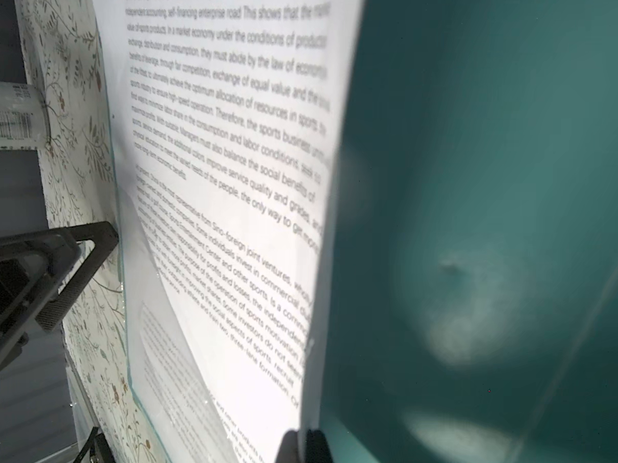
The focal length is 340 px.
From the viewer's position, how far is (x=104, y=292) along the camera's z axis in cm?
28.8

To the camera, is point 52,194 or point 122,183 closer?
point 122,183

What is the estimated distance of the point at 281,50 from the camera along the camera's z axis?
0.085 meters

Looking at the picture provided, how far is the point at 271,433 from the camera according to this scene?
0.122 meters

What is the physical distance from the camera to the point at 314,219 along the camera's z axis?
0.290 ft

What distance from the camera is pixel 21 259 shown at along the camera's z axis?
16.5 centimetres

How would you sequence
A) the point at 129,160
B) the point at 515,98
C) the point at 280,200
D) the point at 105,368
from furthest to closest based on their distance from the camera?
the point at 105,368, the point at 129,160, the point at 280,200, the point at 515,98

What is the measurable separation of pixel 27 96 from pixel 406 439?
1.343ft

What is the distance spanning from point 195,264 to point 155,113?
0.064 metres

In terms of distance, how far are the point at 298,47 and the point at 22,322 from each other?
16.6 centimetres

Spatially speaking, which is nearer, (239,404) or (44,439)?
(239,404)

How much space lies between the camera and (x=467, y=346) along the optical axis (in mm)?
66

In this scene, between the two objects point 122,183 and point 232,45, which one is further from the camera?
point 122,183

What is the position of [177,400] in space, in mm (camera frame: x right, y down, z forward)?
(-76, 92, 193)

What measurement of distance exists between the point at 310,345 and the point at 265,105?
64mm

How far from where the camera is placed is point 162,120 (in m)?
0.149

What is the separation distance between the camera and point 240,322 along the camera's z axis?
4.93 inches

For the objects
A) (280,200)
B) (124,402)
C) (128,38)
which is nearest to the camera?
(280,200)

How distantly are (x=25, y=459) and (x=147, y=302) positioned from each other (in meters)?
0.683

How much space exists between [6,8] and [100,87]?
31.7 cm

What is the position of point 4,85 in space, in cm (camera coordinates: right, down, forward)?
(-27.7, -12.4, 31.9)

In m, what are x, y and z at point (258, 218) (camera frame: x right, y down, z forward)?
(-0.016, -0.003, 0.106)

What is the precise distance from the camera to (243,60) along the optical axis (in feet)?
0.321
